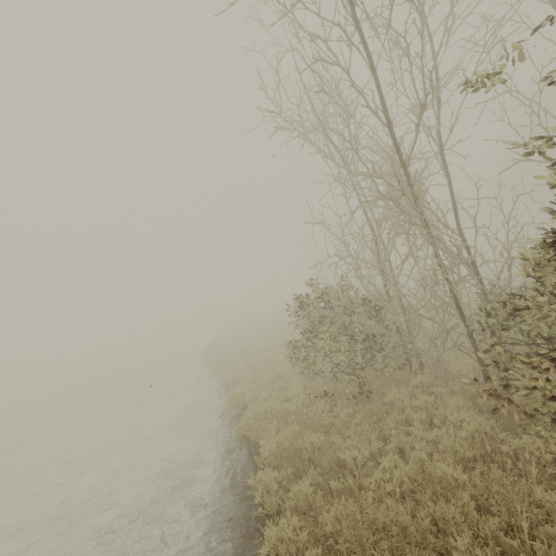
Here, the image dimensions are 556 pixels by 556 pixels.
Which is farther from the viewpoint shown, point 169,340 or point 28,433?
point 169,340

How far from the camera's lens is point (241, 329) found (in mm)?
30828

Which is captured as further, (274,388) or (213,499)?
(274,388)

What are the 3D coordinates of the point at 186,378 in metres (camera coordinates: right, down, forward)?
(-5.99, 6.56, 18.17)

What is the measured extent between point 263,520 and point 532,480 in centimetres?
427

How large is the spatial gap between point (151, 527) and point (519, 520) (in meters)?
6.57

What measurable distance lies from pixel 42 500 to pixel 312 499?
9230 mm

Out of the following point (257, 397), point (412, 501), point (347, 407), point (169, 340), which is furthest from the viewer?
point (169, 340)

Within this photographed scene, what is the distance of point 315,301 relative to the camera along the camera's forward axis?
7945 mm

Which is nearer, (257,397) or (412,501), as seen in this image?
(412,501)

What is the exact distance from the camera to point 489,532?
11.5ft

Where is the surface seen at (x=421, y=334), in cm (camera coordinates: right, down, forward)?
(586, 228, 1133)

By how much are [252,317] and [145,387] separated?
27369 mm

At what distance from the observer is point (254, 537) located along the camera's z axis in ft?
15.3

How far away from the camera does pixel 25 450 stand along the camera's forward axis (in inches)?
527

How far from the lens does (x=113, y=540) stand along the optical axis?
5.91 m

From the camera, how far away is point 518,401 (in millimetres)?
5410

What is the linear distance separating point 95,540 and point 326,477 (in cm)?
545

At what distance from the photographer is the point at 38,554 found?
20.7ft

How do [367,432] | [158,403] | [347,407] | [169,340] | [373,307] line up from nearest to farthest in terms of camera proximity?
[367,432]
[347,407]
[373,307]
[158,403]
[169,340]
